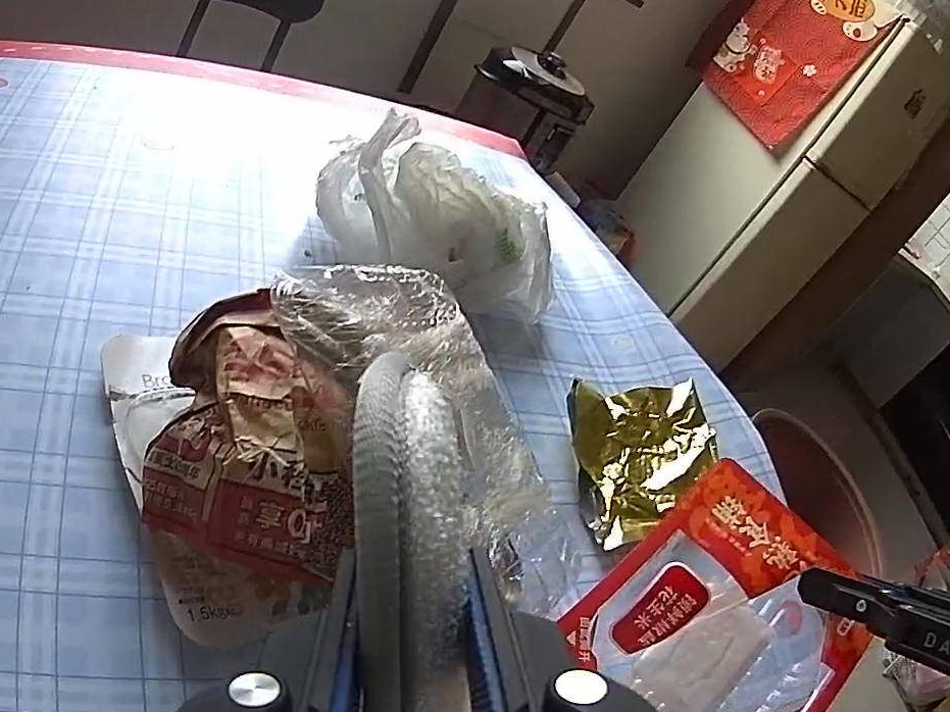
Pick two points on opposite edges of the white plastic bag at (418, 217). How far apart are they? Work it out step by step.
True size: about 18.2 cm
Edge pixels: (333, 157), (545, 308)
Size in pixels = sqrt((545 - 333)^2 + (308 - 157)^2) = 260 px
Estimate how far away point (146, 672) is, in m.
0.217
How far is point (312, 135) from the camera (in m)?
0.515
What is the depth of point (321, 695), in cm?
7.8
